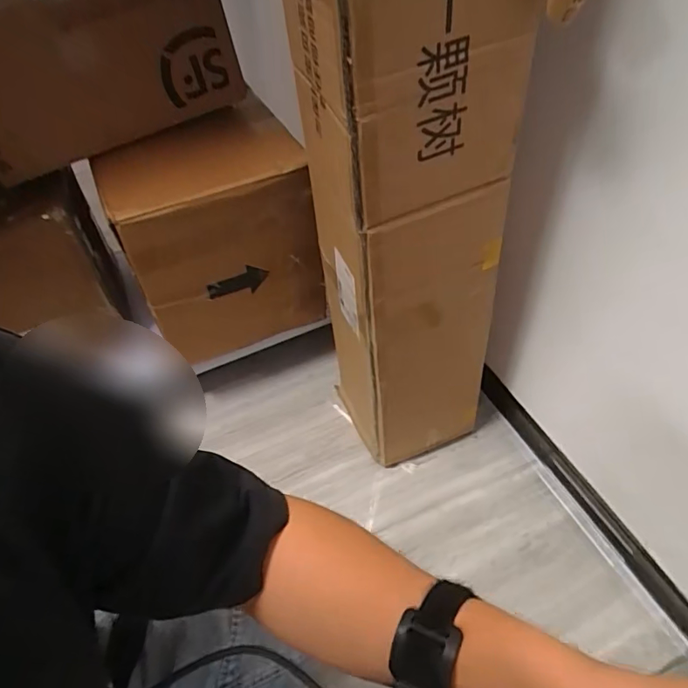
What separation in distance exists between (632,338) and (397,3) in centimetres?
61.1

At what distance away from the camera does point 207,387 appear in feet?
3.54

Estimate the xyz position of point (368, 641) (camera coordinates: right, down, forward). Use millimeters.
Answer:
(14, 170, 293)

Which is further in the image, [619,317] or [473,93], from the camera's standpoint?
[619,317]

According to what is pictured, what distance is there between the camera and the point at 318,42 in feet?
1.55

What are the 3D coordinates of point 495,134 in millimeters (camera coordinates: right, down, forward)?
(158, -218, 535)

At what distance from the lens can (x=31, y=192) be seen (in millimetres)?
775

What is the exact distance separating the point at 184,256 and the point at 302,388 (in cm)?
41.1

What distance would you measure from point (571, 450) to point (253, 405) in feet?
2.03

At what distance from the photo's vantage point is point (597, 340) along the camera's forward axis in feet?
2.82

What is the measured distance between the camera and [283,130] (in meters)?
0.83

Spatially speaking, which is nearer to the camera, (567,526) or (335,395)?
(567,526)

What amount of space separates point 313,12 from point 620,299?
62.8 cm

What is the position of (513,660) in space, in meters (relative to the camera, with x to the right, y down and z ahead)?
(0.081, 0.151, 0.246)

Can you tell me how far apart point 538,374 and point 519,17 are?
59.0 centimetres

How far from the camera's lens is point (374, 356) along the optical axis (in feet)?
2.37

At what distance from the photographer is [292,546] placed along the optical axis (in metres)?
0.33

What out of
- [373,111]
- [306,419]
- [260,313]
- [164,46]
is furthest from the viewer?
[306,419]

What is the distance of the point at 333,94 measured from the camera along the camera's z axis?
1.594 ft

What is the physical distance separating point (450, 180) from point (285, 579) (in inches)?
16.86

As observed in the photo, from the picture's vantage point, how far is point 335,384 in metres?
1.09

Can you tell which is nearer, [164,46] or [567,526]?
[164,46]

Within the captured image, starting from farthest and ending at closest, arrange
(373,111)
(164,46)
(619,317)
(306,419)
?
(306,419)
(619,317)
(164,46)
(373,111)
